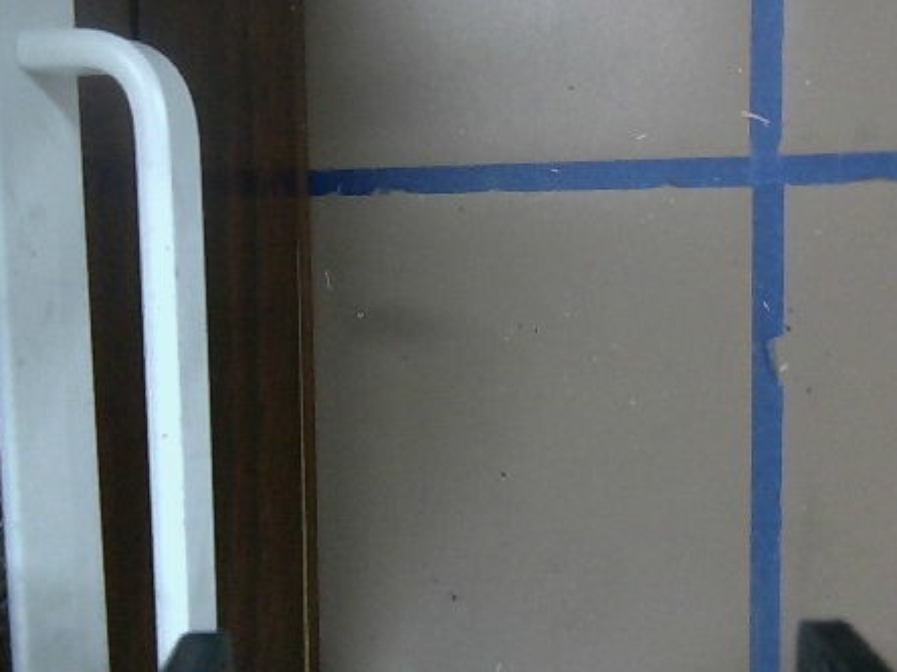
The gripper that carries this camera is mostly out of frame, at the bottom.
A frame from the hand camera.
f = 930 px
**Relative to my gripper, is the white bar handle at [33, 51] on the left or the right?**
Left.

**Going 4 centimeters along the direction the fingers point: short of the white bar handle at [33, 51] still? True or false?**
False.

**Need the vertical delta between the gripper's pointing axis and the white bar handle at [33, 51] in tool coordinates. Round it.**
About 10 centimeters up.

